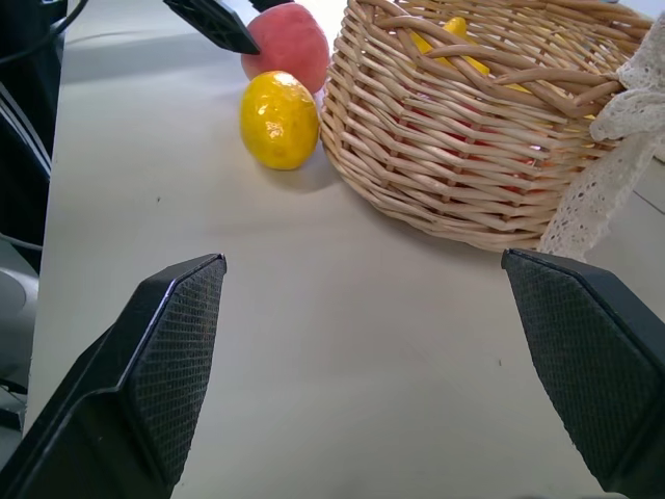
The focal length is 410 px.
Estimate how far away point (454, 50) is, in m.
0.171
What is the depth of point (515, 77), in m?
0.166
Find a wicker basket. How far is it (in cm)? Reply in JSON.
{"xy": [462, 153], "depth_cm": 19.6}
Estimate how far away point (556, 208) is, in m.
0.210
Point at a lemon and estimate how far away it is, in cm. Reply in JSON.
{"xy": [277, 108], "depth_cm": 25.3}
